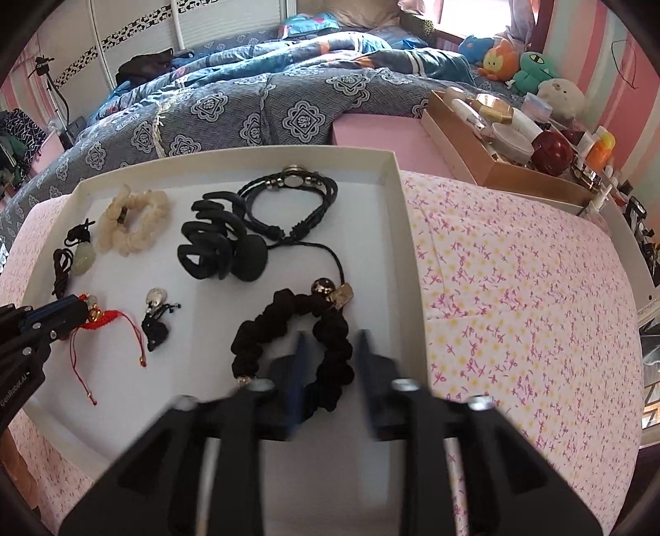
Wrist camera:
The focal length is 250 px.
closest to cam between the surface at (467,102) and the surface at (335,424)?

The surface at (335,424) sits closer.

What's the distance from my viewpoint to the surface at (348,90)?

It's roughly 38.2 cm from the lens.

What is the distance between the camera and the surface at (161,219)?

Estimated at 17.1 cm.

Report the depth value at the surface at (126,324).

Close to 13.0 cm.

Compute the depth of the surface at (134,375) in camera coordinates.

The depth is 11.5 cm.

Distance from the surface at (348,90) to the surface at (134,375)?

I'd say 50.5 cm.

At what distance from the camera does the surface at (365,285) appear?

The depth is 14.9 cm.

